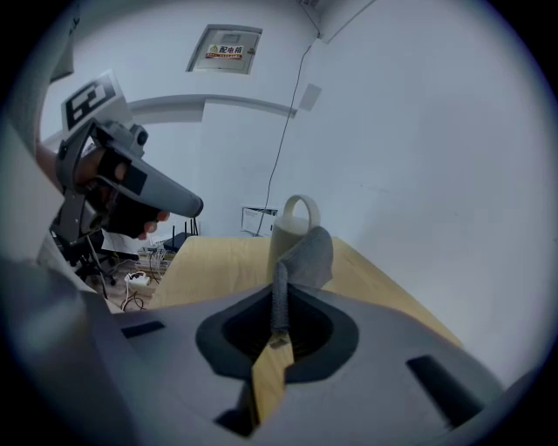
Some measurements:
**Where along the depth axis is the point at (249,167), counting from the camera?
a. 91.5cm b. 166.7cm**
a.

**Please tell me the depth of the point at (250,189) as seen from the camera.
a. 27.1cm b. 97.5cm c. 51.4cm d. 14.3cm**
b.

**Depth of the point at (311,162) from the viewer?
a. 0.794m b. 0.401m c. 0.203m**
a.

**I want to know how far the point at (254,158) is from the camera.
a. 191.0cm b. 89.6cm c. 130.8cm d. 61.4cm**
b.

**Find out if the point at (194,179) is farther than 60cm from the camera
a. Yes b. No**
a.

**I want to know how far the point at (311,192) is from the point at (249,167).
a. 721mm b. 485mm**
b.

